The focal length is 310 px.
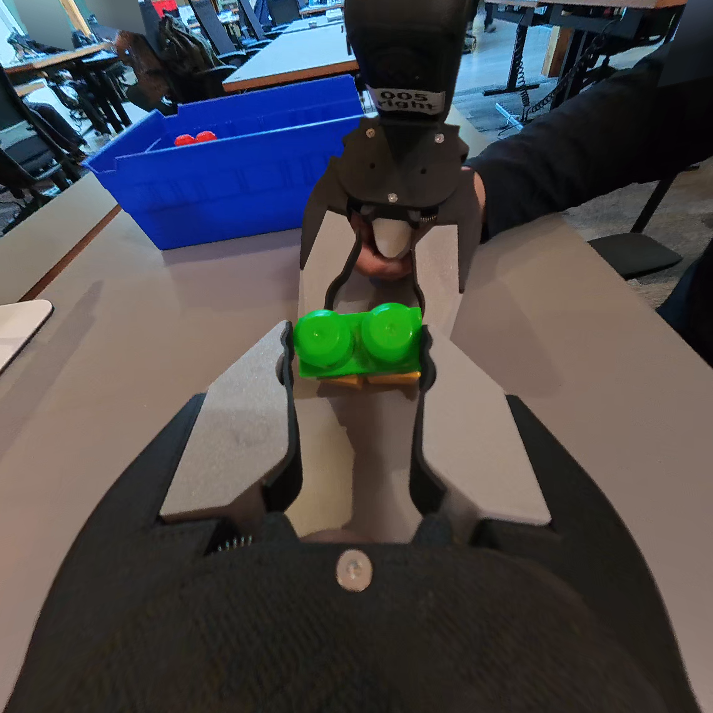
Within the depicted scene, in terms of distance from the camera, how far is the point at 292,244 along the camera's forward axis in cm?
35.2

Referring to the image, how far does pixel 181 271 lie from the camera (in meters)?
0.345

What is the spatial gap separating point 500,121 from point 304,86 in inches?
123.71

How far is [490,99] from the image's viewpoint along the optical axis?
3.120 m

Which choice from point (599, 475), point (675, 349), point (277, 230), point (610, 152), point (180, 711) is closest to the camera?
point (180, 711)

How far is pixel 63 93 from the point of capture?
3339mm

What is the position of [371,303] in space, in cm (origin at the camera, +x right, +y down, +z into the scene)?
(1.3, -4.6, 27.2)

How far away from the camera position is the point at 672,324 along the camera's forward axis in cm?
34.3

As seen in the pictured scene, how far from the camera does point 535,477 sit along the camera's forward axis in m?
0.068

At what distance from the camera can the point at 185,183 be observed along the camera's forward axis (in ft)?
1.044

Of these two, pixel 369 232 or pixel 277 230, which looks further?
pixel 277 230

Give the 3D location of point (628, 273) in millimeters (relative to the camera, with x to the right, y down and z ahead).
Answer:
(413, -127, 470)

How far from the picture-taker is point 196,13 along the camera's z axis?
2148mm

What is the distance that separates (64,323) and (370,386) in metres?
0.321

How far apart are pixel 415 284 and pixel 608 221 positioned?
195.5 centimetres

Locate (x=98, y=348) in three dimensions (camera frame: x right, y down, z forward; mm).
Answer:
(-232, -8, 279)

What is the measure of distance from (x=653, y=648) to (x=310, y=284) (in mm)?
186

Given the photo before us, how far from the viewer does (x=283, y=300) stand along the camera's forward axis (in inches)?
11.41

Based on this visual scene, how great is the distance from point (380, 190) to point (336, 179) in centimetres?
3.1

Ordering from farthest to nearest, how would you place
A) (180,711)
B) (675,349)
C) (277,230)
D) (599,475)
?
(277,230) > (675,349) > (599,475) > (180,711)

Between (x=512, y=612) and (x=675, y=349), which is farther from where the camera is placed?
(x=675, y=349)

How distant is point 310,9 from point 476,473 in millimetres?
6097

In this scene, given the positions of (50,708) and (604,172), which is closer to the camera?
(50,708)
